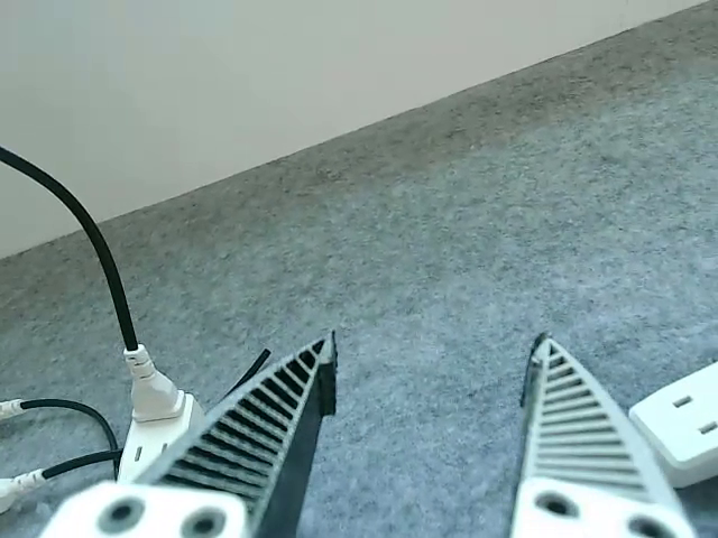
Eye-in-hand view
depth from camera for the surface at x=716, y=210
(in cm) No need to be exact. Say it as you would aloud.

twenty-seven centimetres

Give me the depth of the surface at x=138, y=257. (in cm) No need to be exact. Say it as you would aloud.

thirty-nine centimetres

Find the distance between the surface at x=703, y=34 and the camera. (in cm) No need to be exact. Say it as you would aloud.

forty-one centimetres

The surface at x=393, y=136 to the surface at x=138, y=257, how far in cm? No need to be exact. Say it as you would aloud.

twenty-three centimetres

Find out if the surface at x=104, y=265 is farther than 8.9 centimetres from the camera
True or false?

true

